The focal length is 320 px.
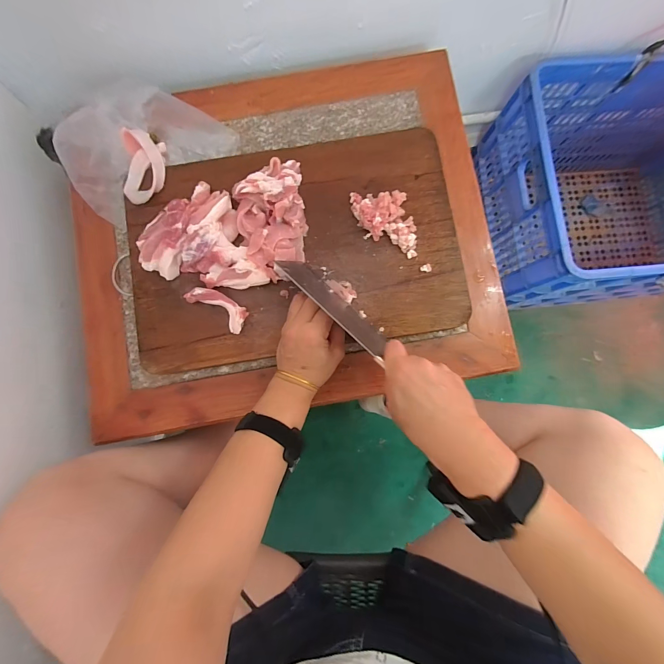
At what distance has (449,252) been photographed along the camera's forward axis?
44.4 centimetres

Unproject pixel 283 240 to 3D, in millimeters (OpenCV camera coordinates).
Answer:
(-66, -123, 429)

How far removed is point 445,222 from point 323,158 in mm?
199

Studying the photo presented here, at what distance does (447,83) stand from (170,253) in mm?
503

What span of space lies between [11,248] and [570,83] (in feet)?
3.58

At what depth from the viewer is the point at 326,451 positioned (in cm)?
90.9

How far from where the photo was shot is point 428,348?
0.46m

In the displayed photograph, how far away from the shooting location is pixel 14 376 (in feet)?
1.52

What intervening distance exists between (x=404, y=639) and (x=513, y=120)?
2.934ft

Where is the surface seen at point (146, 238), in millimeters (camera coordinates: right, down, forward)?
(-251, -126, 428)

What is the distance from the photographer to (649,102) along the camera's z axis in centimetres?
72.1

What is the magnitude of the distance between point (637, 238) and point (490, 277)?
88.0 centimetres

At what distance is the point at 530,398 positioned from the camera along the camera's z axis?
93.0 centimetres

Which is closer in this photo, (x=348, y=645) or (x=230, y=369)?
(x=348, y=645)

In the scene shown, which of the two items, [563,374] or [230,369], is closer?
[230,369]

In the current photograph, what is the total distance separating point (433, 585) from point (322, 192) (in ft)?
1.76

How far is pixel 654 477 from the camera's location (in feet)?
1.12

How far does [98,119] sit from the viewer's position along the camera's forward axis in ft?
1.47

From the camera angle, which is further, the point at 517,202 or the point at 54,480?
the point at 517,202

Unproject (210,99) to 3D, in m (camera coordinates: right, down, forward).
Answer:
(-0.194, -0.372, 0.507)

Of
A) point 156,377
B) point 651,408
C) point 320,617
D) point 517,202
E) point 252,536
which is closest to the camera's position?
point 252,536

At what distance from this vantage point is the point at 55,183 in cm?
61.9

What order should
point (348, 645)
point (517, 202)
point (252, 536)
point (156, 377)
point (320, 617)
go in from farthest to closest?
point (517, 202), point (156, 377), point (320, 617), point (348, 645), point (252, 536)
